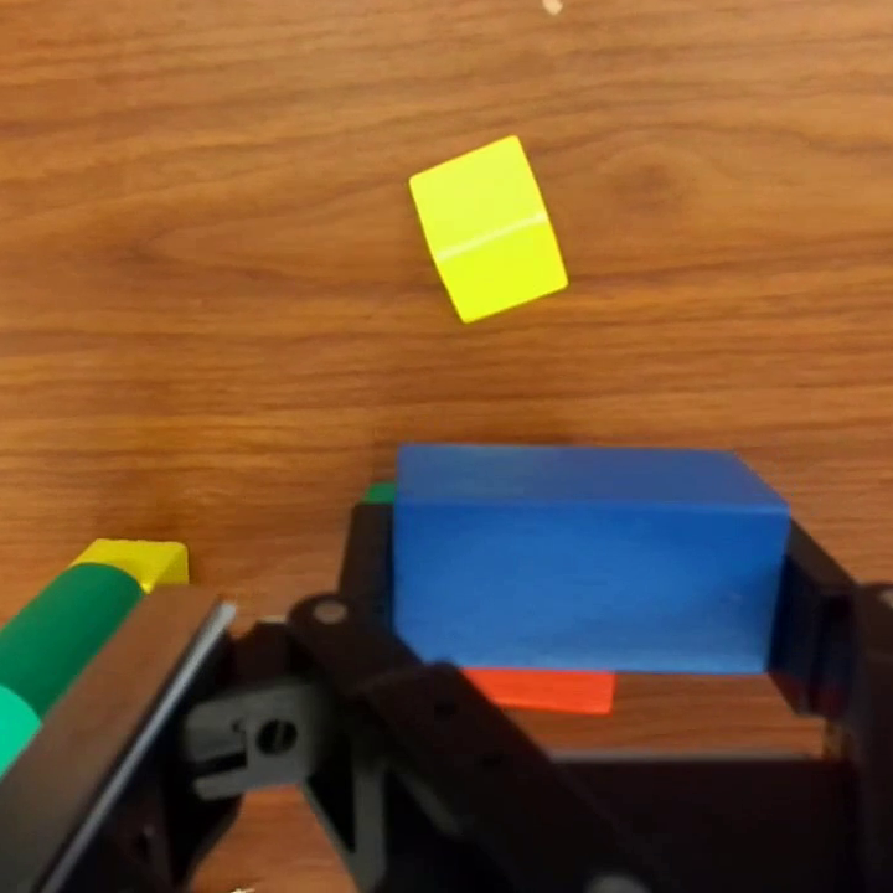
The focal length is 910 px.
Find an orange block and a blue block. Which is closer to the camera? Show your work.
Orange block: at (546, 691), depth ≈ 22.4 cm
Blue block: at (587, 582), depth ≈ 14.4 cm
Comparison: 14.4 < 22.4
Answer: blue block
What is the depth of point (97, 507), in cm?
27.2
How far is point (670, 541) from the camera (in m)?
0.143
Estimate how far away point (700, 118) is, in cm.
22.9
